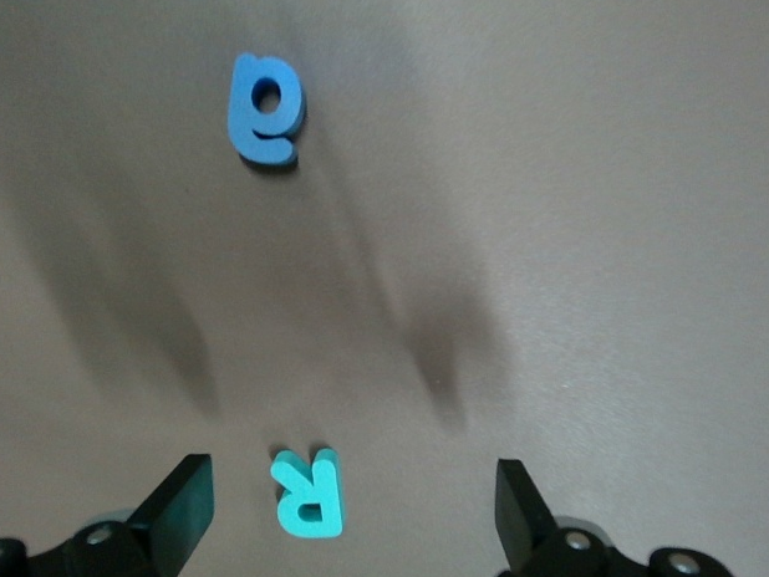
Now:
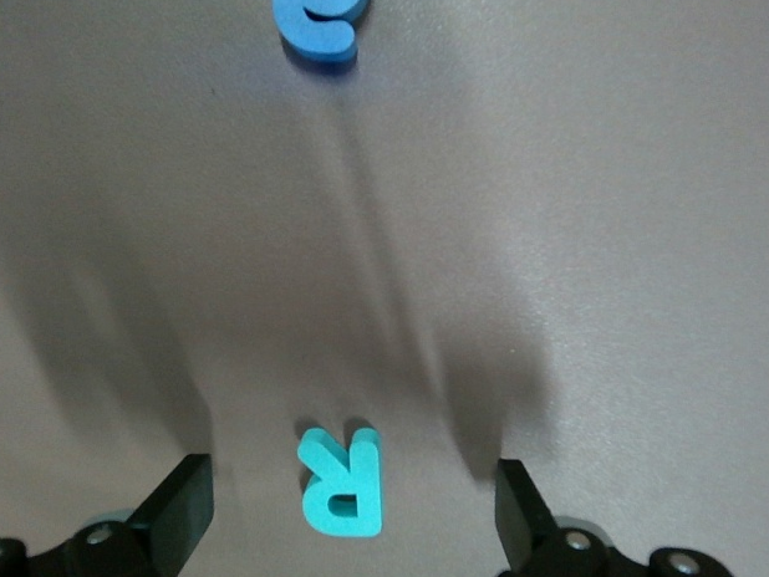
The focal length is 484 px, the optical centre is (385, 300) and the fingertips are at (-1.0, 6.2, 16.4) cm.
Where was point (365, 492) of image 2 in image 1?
[327, 501]
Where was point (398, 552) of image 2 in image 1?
[360, 548]
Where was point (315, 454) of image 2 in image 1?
[285, 472]
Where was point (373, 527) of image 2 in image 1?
[336, 529]
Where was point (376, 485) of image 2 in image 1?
[335, 495]
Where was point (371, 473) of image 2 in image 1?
[331, 485]
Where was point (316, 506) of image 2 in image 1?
[288, 514]
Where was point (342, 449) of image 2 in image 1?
[307, 467]
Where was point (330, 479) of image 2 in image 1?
[298, 492]
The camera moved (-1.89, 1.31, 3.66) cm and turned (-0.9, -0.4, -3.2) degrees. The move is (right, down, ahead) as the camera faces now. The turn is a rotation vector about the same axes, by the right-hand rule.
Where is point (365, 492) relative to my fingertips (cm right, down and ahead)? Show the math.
Match in image 1: (327, 501)
Lens distortion: small
With the camera's turn undone = (327, 501) rotated by (0.9, 0.4, 3.2) degrees = (320, 489)
Parallax in x = 320 - 365 = -45 px
Pixels from centre = 320 - 385 = -65 px
Depth = (focal length * move right - pixels from centre * move ahead) / parallax = (484 * (-1.89) - (-65) * 3.66) / (-45) = (-914.76 - (-237.9)) / (-45) = -676.86 / (-45) = 15.0 cm
Right of the camera = (x - centre x) * depth / focal length = (365 - 385) * 15.0 / 484 = -0.6 cm
Down from the camera = (y - centre y) * depth / focal length = (492 - 300) * 15.0 / 484 = 6.0 cm
Offset = (right, down, depth) - fingertips = (-0.6, 6.0, 15.0) - (-1.0, 6.2, 16.4) = (0.4, -0.2, -1.4) cm
Would closing now pinch that exact spot? yes
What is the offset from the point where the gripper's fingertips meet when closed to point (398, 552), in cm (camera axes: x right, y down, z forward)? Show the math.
Match in image 1: (360, 548)
Lens distortion: small
With the camera's turn undone = (360, 548) rotated by (0.9, 0.4, 3.2) degrees = (350, 537)
Parallax in x = 350 - 398 = -48 px
Pixels from centre = 350 - 385 = -35 px
Depth = (focal length * move right - pixels from centre * move ahead) / parallax = (484 * (-1.89) - (-35) * 3.66) / (-48) = (-914.76 - (-128.1)) / (-48) = -786.66 / (-48) = 16.4 cm
Right of the camera = (x - centre x) * depth / focal length = (398 - 385) * 16.4 / 484 = 0.4 cm
Down from the camera = (y - centre y) * depth / focal length = (552 - 300) * 16.4 / 484 = 8.5 cm
Offset = (right, down, depth) - fingertips = (0.4, 8.5, 16.4) - (-1.0, 6.2, 16.4) = (1.4, 2.3, 0.0) cm
Would closing now pinch that exact spot? no
